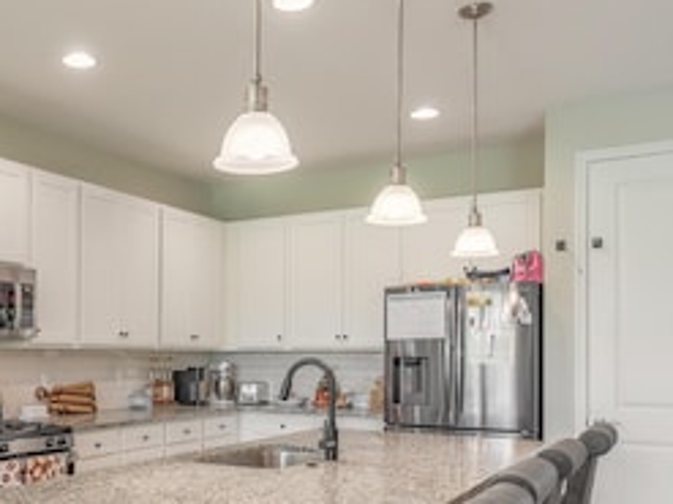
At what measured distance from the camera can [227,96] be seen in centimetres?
440

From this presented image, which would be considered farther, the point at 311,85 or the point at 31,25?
the point at 311,85

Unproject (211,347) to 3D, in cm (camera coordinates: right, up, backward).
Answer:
(-96, -72, -591)

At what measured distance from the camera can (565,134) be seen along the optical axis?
4992 mm

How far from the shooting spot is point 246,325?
240 inches

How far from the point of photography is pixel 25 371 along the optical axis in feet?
14.7

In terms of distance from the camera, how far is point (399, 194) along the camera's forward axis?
2909 mm

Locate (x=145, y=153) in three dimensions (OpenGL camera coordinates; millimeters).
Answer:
(-1352, 690, -5523)

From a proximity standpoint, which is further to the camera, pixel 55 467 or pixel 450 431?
pixel 450 431

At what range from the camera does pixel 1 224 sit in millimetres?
4012

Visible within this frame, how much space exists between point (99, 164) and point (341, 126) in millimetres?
1646

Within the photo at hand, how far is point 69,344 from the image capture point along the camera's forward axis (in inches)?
176

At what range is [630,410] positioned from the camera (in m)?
4.76

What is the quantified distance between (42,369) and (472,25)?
3016 millimetres

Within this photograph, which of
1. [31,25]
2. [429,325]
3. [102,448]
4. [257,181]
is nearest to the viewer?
[31,25]

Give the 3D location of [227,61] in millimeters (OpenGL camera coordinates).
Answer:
(-546, 904, -3905)

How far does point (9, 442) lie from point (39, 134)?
2.14m

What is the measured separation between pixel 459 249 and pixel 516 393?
1606 millimetres

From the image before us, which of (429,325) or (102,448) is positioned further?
(429,325)

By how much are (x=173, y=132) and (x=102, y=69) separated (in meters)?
1.14

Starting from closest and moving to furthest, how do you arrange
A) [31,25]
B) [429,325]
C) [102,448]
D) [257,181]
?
1. [31,25]
2. [102,448]
3. [429,325]
4. [257,181]

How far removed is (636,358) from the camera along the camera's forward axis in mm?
4767

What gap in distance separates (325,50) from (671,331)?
2.42 m
